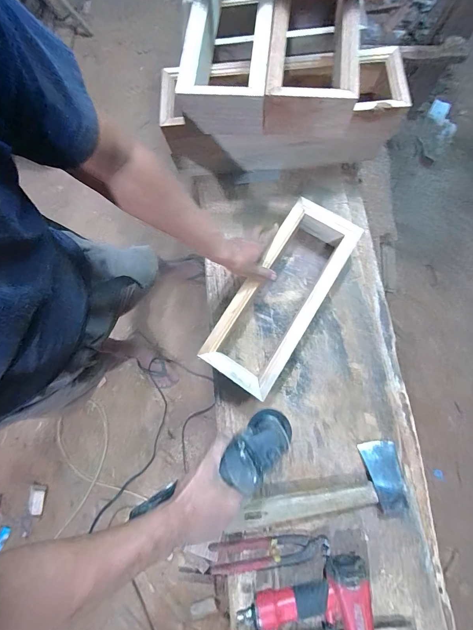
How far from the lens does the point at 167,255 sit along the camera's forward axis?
4.488ft

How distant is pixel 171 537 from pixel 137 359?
0.963m

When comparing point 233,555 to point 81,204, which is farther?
point 81,204

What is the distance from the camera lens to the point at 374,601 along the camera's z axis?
674mm

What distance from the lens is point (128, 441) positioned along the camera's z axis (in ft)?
4.547

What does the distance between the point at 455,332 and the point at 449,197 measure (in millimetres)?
724

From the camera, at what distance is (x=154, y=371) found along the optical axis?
1351 mm

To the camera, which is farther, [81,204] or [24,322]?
[81,204]

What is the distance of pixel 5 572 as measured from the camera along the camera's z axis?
1.154 feet

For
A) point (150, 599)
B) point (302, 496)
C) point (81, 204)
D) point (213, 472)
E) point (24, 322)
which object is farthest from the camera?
point (150, 599)

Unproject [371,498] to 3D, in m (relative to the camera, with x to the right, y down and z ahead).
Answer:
(0.257, 0.334, 0.672)

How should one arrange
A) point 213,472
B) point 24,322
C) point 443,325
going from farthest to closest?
point 443,325 → point 213,472 → point 24,322

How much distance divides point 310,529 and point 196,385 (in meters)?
0.742

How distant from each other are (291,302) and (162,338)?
793 millimetres

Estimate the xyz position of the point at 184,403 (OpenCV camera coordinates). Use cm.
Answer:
(-21.6, 33.4, 136.2)

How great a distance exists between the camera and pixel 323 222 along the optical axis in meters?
0.651

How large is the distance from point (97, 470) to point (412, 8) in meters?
2.824

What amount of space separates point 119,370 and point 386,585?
3.532 ft

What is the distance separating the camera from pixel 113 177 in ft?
1.224

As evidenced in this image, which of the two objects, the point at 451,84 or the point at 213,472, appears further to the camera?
the point at 451,84

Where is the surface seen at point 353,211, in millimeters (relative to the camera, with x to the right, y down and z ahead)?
(300, -274, 758)

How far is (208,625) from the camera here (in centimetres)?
139.3

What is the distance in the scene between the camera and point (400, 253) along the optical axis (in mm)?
1596
